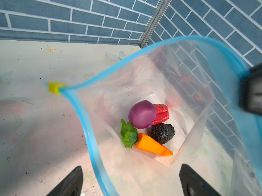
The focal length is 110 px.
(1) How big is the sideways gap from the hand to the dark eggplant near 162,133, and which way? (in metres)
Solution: 0.089 metres right
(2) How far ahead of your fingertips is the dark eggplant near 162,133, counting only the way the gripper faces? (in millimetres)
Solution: 181 millimetres
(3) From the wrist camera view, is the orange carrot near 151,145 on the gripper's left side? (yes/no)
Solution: no
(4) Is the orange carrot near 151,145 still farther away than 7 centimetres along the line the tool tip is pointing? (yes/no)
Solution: yes
